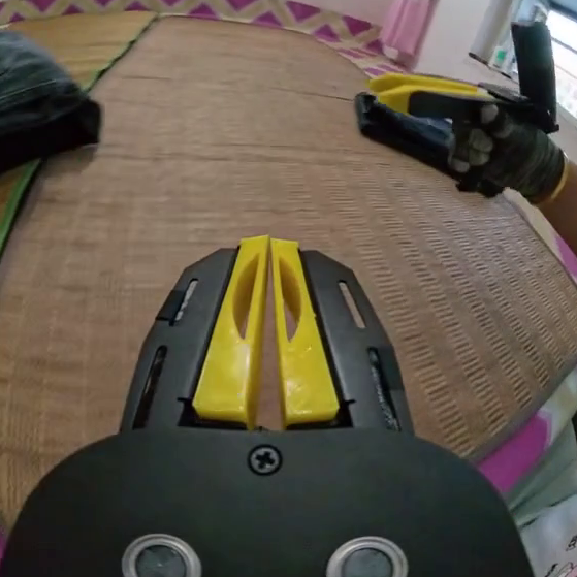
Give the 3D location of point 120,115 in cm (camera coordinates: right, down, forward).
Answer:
(-28.8, -28.4, 38.2)

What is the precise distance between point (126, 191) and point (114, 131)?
158 millimetres

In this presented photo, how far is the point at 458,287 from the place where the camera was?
34.6 centimetres

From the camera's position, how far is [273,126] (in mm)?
470

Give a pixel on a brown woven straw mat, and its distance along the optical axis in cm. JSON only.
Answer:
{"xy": [209, 146], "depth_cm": 38.8}

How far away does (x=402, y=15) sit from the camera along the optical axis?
117.4cm

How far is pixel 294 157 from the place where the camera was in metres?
0.426

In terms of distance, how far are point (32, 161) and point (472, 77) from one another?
184.9cm

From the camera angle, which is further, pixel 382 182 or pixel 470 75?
pixel 470 75

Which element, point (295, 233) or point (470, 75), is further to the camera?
point (470, 75)

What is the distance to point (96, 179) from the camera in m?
0.292

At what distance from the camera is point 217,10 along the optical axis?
115.7cm

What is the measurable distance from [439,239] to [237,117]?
40.4 centimetres

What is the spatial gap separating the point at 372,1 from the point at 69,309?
88.72 inches

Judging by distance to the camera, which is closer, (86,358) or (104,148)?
(86,358)

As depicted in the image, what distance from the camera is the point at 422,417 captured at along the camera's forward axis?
236 millimetres

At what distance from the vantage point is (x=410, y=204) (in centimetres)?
42.8

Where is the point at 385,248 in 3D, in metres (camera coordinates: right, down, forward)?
(0.123, -0.048, 0.353)
